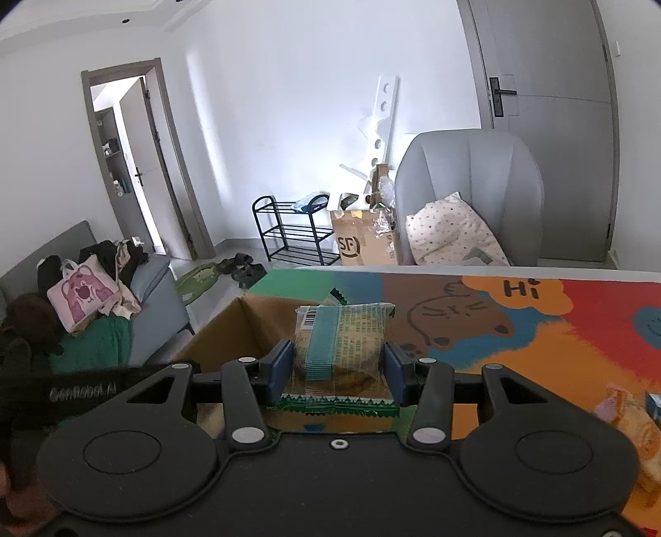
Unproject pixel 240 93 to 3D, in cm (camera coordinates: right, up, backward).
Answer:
(-76.6, 138.7, -200.4)

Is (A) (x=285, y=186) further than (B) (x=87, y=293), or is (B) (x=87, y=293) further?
(A) (x=285, y=186)

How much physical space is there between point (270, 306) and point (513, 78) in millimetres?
1770

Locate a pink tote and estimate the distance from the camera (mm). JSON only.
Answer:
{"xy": [83, 293], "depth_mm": 1182}

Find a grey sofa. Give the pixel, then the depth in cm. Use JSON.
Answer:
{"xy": [145, 298], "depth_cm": 134.2}

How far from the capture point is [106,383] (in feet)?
0.296

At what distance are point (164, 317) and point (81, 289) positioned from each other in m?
0.508

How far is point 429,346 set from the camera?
12.91 inches

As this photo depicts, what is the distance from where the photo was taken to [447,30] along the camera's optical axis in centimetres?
124.9

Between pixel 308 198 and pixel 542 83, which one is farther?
pixel 308 198

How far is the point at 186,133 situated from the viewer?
7.622 feet

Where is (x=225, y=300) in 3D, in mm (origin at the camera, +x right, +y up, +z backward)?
(-796, -185, -2047)

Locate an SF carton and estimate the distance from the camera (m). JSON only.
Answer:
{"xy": [357, 244], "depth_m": 1.872}

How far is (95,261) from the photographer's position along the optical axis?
4.263ft

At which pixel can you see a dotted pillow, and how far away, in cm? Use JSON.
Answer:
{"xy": [450, 231], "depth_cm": 85.3}

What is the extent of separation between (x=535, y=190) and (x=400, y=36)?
1333 mm

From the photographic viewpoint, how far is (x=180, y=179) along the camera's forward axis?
243.3 cm

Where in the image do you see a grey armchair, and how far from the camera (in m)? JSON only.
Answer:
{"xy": [471, 186], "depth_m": 0.895}

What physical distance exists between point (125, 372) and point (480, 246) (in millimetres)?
905

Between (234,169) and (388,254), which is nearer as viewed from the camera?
(388,254)

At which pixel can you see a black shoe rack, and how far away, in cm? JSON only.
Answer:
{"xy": [293, 231], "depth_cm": 241.8}

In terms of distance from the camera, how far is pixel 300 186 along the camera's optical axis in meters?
2.194

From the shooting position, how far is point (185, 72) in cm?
206.9
